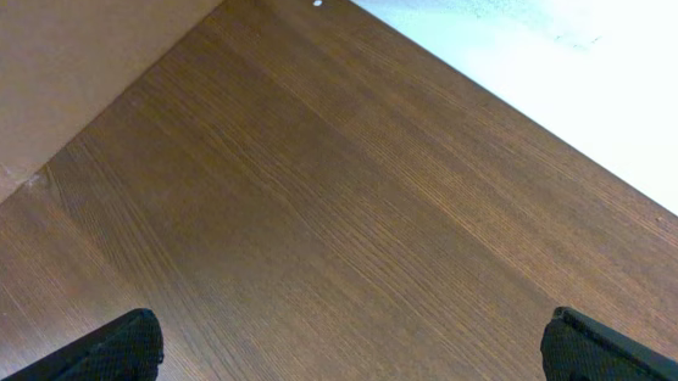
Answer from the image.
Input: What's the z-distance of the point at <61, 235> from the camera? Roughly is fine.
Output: That's 18 inches.
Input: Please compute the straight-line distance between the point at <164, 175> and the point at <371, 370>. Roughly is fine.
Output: ~12 inches
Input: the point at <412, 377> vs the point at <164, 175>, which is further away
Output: That's the point at <164, 175>.
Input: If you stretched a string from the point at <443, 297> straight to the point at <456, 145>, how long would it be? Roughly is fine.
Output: It comes to 7 inches.
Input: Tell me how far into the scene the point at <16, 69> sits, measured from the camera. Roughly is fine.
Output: Approximately 16 inches.
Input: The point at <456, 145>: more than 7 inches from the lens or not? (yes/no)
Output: Yes
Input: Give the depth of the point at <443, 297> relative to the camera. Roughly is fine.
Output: Depth: 15 inches.
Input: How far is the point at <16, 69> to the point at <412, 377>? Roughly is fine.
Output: It comes to 19 inches.
